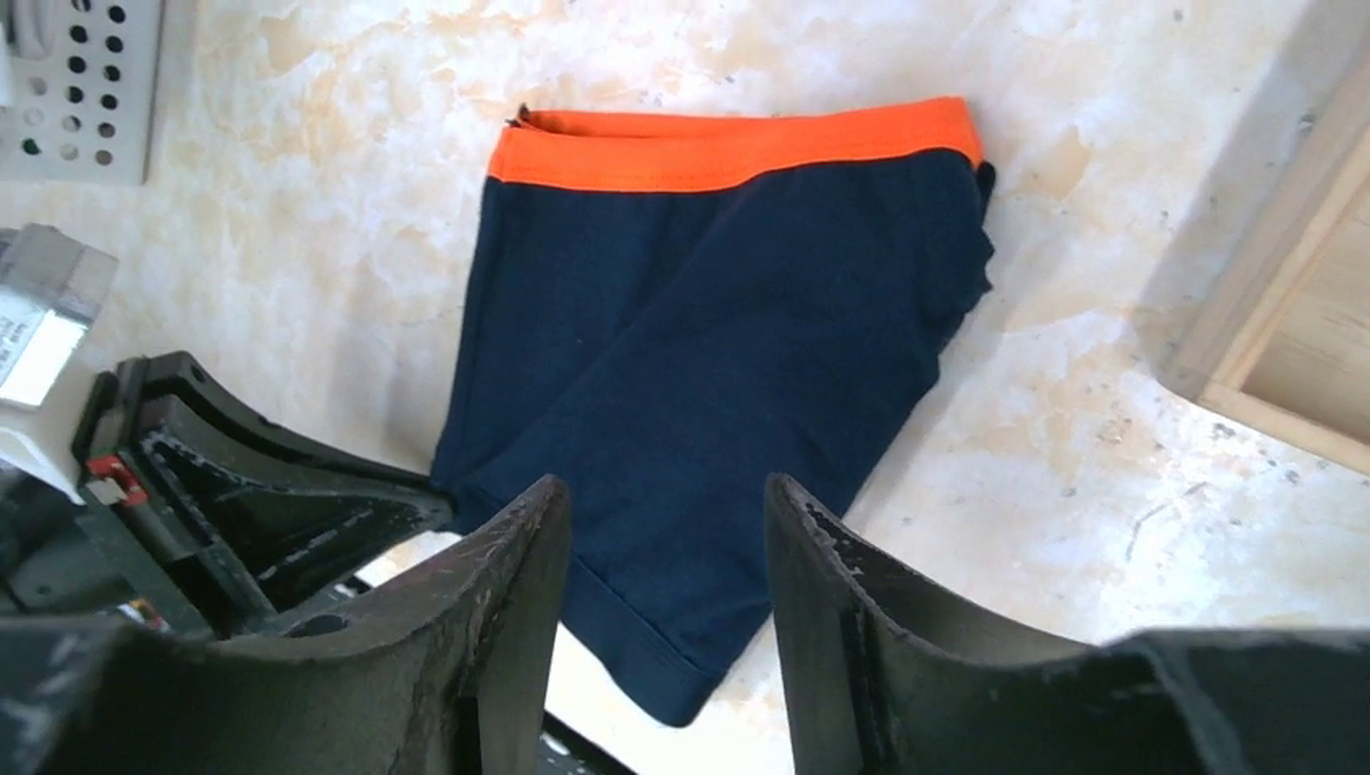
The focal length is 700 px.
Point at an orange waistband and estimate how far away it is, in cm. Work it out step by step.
Position in the image: (582, 152)
Edge pixels: (492, 155), (978, 139)
Span in pixels = √((978 - 492)² + (155 - 139)²) = 486 px
Physical span ≈ 17.0 cm
Distance = focal length · physical span / span in pixels = 700 · 17.0 / 486 = 24.5 cm
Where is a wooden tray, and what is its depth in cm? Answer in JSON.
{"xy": [1306, 386], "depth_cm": 18.5}
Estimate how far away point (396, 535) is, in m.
0.297
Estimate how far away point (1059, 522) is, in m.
0.217
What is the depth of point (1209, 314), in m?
0.179
